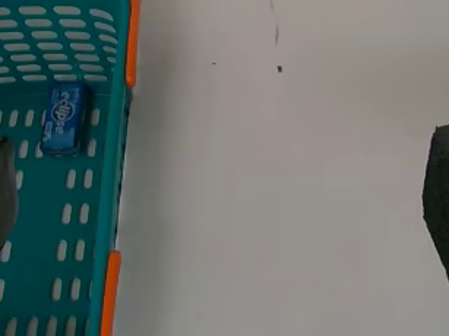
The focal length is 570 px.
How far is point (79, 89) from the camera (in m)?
0.627
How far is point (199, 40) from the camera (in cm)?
51.5
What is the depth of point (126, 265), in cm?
42.8
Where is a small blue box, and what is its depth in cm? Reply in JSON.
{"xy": [69, 101], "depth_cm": 62.1}
